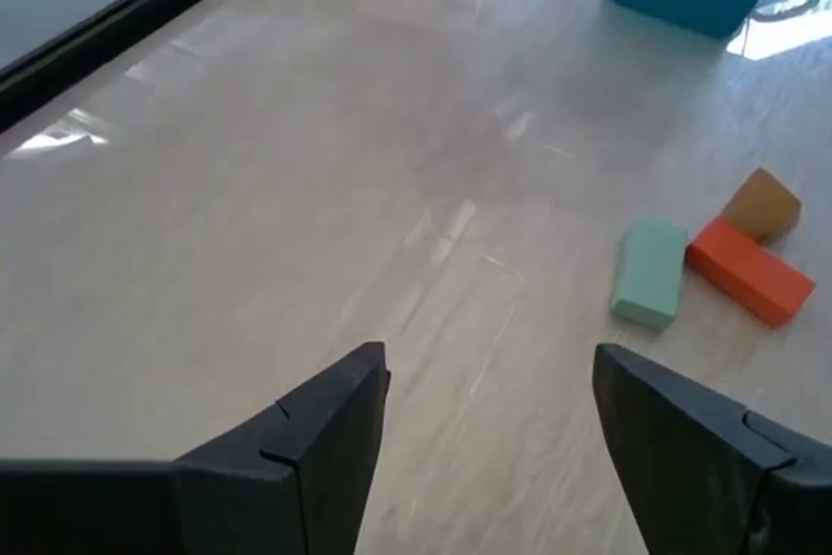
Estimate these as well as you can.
| gripper opening for the green bar | 32 millimeters. |
